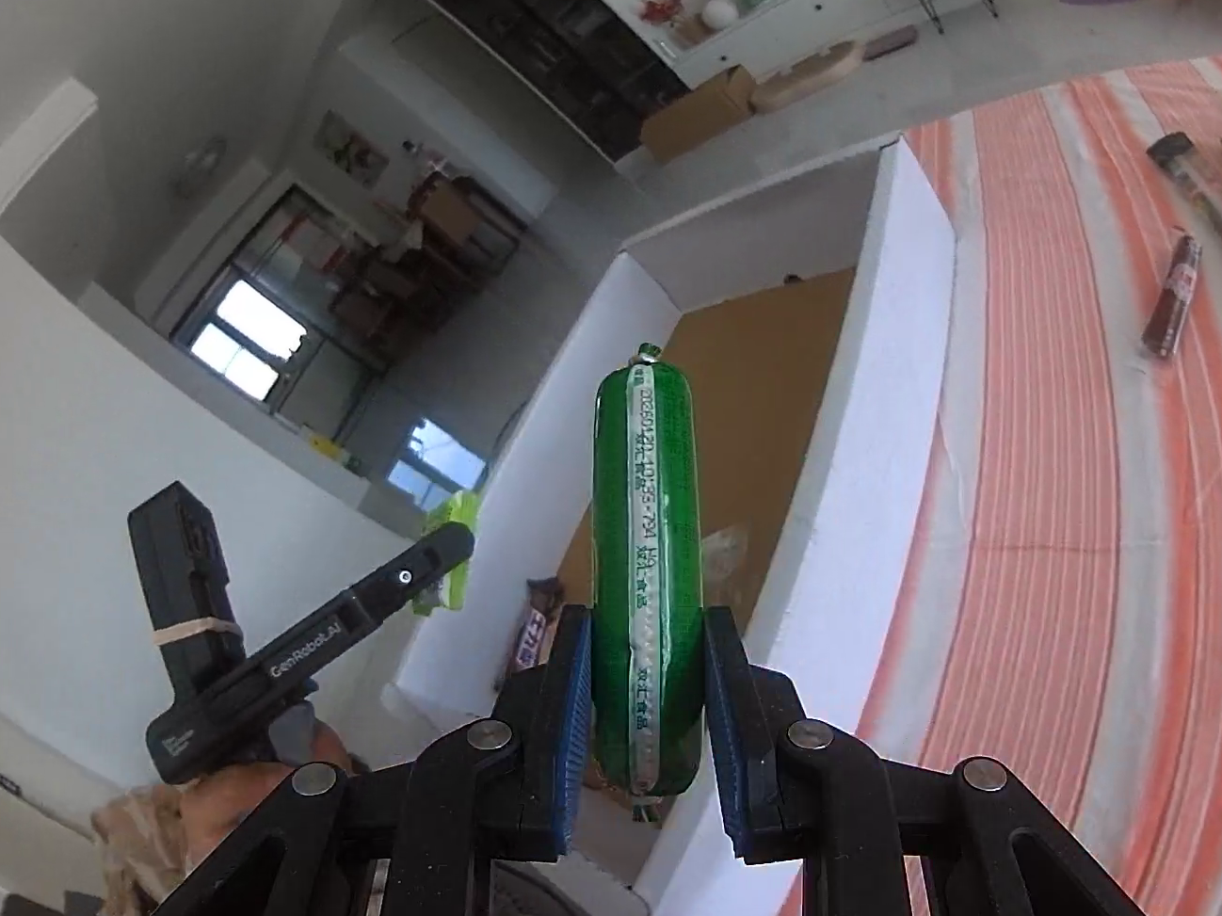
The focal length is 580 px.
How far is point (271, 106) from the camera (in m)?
3.147
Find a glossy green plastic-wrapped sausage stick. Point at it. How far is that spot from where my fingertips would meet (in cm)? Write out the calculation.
Where the fingertips would meet: at (643, 633), depth ≈ 12.9 cm
Glossy green plastic-wrapped sausage stick: at (649, 604), depth ≈ 10.9 cm
Forward = object depth − fingertip depth = 10.9 − 12.9 = -2.0 cm
Right of the fingertips ≈ 0.1 cm
Down from the fingertips ≈ -1.1 cm
Total distance = √(forward² + right² + down²) = √((-2.0)² + 0.1² + (-1.1)²) = 2.3 cm
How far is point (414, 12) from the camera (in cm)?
337.3
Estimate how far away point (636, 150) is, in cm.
313.6
